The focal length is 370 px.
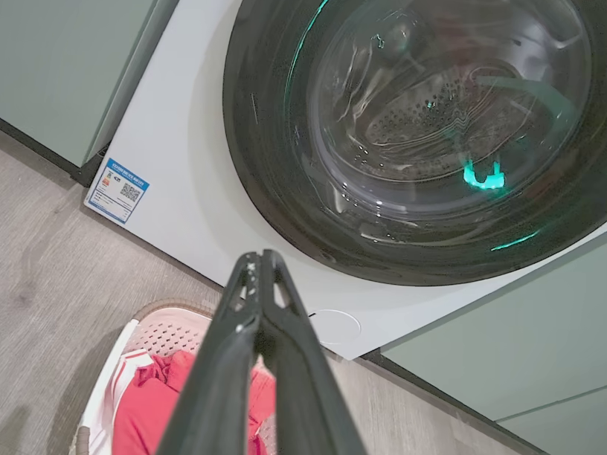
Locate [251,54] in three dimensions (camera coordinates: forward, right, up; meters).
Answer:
(0.376, -0.054, 0.183)

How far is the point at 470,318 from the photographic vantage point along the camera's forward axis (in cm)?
67.8

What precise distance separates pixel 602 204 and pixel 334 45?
0.367 metres

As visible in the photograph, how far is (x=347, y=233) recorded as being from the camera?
515mm

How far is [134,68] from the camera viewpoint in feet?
1.401

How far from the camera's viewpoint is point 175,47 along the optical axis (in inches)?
15.72

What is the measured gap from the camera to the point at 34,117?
48.7 centimetres

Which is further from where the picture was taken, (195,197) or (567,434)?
(567,434)

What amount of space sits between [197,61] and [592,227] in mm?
517

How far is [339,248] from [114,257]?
37.3cm

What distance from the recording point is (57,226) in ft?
1.817

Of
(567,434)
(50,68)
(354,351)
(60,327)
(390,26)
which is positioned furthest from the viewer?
(567,434)

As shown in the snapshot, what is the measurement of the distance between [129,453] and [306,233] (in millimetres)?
335

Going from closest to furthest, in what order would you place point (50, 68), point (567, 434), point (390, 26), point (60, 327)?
point (390, 26)
point (50, 68)
point (60, 327)
point (567, 434)

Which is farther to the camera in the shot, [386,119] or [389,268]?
[389,268]

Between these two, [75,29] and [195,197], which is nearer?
[75,29]

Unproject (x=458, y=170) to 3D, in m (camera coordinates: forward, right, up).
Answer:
(0.500, 0.205, 0.076)

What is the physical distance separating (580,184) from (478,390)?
0.575 meters

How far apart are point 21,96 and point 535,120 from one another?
2.197ft

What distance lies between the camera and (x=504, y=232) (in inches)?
19.71

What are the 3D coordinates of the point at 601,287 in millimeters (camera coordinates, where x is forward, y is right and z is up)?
(605, 471, -95)

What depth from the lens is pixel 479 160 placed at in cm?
48.6

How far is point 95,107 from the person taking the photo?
0.468m
